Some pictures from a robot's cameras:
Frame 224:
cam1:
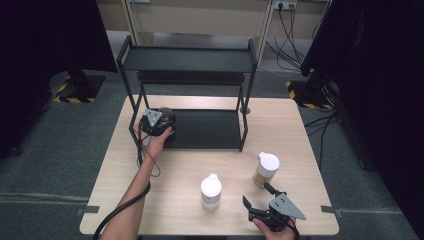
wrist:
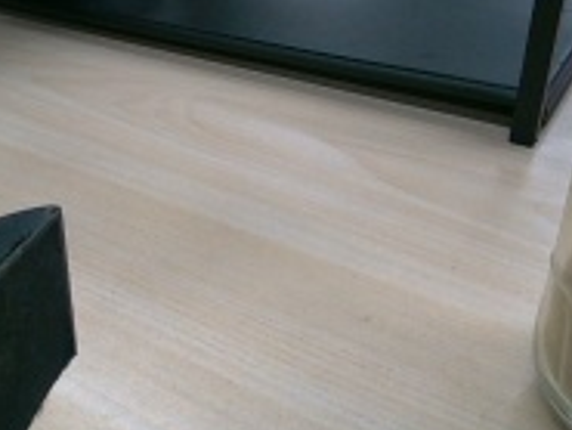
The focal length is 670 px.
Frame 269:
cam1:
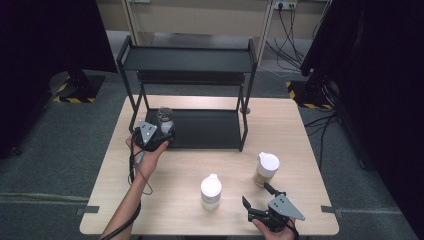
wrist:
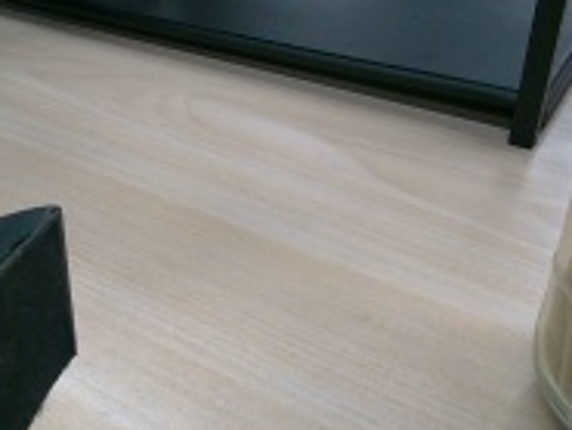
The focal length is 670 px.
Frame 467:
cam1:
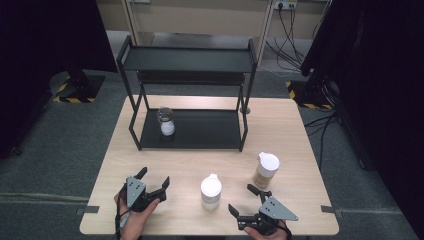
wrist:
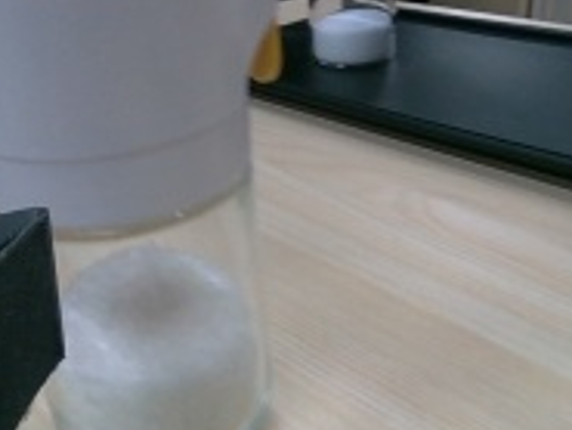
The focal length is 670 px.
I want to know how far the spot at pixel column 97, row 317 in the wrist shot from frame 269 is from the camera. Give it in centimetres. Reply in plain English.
The distance from the camera to the spot at pixel column 97, row 317 in the wrist shot from frame 269 comes out to 18.8 centimeters.
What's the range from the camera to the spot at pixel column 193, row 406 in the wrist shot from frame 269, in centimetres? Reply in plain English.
Looking through the camera, the spot at pixel column 193, row 406 in the wrist shot from frame 269 is about 16.3 centimeters away.
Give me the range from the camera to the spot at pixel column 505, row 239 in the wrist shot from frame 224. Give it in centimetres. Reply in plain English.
From the lens, the spot at pixel column 505, row 239 in the wrist shot from frame 224 is about 21.8 centimeters away.
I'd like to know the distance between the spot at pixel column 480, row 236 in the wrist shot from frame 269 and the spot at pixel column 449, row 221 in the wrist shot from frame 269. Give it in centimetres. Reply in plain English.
The 3D distance between the spot at pixel column 480, row 236 in the wrist shot from frame 269 and the spot at pixel column 449, row 221 in the wrist shot from frame 269 comes to 1.2 centimeters.
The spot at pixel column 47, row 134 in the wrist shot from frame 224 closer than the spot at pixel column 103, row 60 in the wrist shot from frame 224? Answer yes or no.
Yes
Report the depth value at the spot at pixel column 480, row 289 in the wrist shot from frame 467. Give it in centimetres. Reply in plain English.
The depth of the spot at pixel column 480, row 289 in the wrist shot from frame 467 is 24.4 centimeters.
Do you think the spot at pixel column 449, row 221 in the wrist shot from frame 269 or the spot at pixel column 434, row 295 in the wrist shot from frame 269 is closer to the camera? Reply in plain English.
Of the spot at pixel column 434, row 295 in the wrist shot from frame 269 and the spot at pixel column 449, row 221 in the wrist shot from frame 269, the one nearer the lens is the spot at pixel column 434, row 295 in the wrist shot from frame 269.
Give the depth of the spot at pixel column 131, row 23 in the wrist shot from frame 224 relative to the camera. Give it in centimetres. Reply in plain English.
The image puts the spot at pixel column 131, row 23 in the wrist shot from frame 224 at a depth of 36.0 centimeters.
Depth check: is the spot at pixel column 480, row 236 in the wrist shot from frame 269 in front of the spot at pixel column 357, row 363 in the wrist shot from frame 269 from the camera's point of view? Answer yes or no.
No
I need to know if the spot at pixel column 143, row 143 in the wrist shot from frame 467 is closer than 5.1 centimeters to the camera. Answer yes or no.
No
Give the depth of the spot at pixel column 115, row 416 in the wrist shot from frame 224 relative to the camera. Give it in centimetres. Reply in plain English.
The camera is separated from the spot at pixel column 115, row 416 in the wrist shot from frame 224 by 16.3 centimeters.
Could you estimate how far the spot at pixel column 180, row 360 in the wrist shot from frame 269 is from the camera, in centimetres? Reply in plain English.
The spot at pixel column 180, row 360 in the wrist shot from frame 269 has a depth from the camera of 17.6 centimeters.
